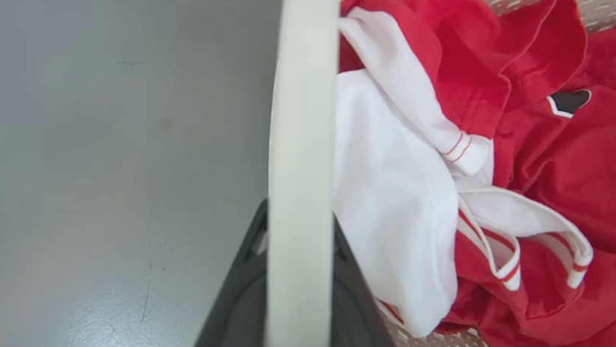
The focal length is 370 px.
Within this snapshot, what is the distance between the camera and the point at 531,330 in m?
0.177

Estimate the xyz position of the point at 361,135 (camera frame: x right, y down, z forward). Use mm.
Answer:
(24, -17, 165)

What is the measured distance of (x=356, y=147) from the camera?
0.164 m

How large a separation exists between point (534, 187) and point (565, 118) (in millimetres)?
42

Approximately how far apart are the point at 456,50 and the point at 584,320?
0.495ft

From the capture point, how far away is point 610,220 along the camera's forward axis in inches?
8.15

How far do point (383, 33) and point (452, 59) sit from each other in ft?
0.175

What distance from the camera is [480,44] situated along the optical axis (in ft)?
0.653

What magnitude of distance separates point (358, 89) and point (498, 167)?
0.341ft

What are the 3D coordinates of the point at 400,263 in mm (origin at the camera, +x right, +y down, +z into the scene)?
(40, 39, 159)

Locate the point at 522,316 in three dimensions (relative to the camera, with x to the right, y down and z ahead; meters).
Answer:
(0.101, 0.068, 0.174)

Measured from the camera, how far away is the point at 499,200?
180mm

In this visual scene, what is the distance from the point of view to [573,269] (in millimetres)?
170

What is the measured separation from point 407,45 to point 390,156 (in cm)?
4.9

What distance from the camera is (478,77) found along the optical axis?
0.193 m

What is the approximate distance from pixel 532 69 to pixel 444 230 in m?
0.113

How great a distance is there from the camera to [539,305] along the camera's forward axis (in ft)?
0.579

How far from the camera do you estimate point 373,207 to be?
16.4cm
